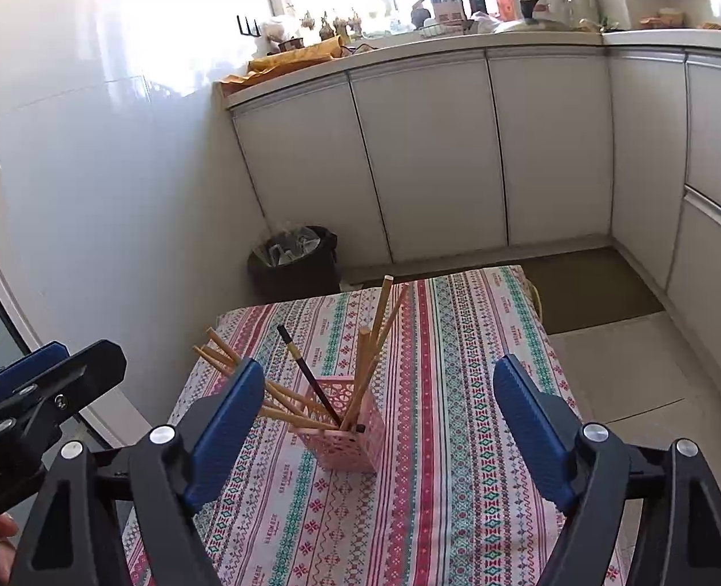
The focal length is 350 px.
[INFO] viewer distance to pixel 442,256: 117.4 cm
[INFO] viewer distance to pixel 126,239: 57.9 cm
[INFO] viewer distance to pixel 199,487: 6.7 cm
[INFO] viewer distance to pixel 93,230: 49.6 cm
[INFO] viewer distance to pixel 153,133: 64.7 cm
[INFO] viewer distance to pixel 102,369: 11.5 cm
